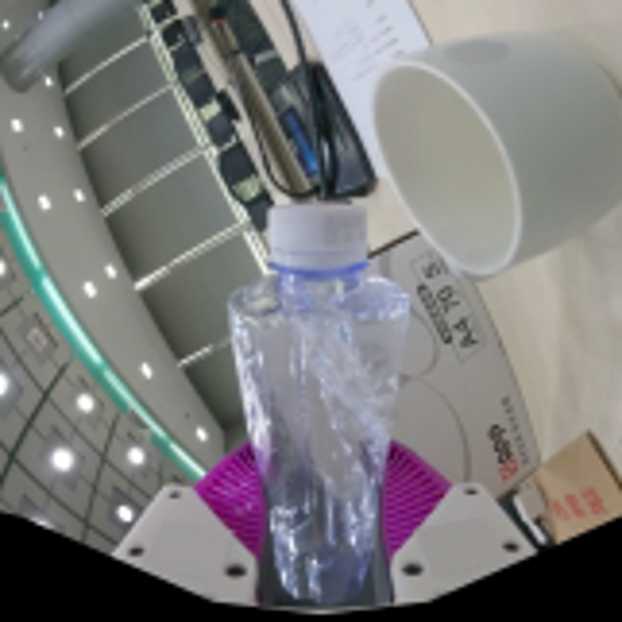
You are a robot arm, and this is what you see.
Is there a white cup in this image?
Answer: Yes.
